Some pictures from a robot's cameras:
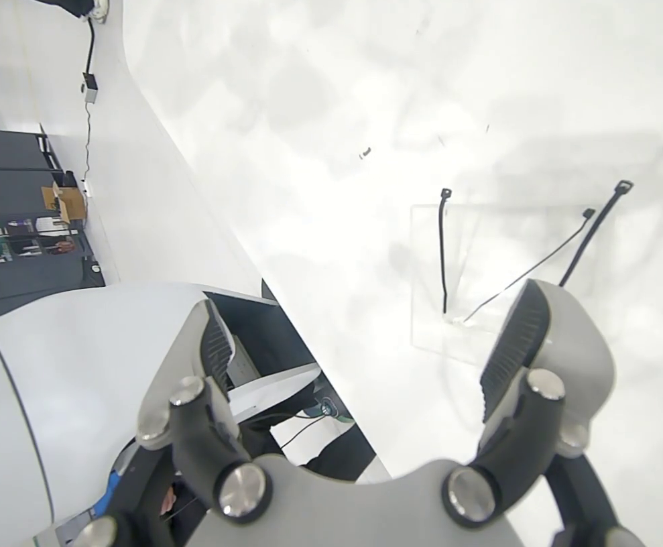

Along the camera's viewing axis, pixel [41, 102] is 13.0 feet out.
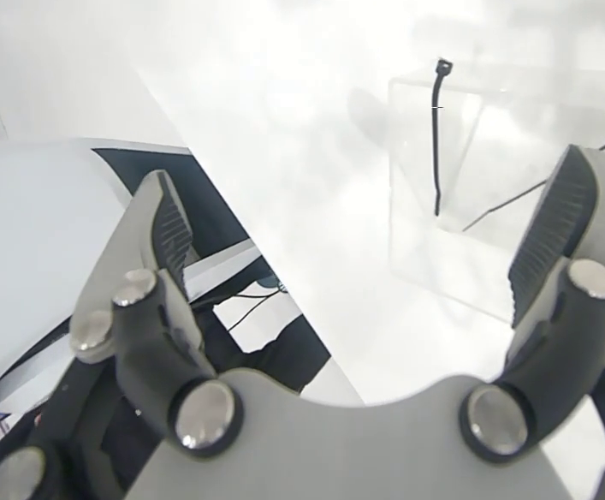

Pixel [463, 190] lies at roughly 0.6 feet from the camera.
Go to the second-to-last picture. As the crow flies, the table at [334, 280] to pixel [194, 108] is 0.9 feet.
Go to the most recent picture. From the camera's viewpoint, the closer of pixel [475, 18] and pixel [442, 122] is pixel [475, 18].
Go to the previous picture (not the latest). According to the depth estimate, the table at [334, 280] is 0.9 feet from the camera.
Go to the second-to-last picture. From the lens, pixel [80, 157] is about 12.0 feet away.
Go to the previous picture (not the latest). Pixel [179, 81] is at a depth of 1.3 feet.
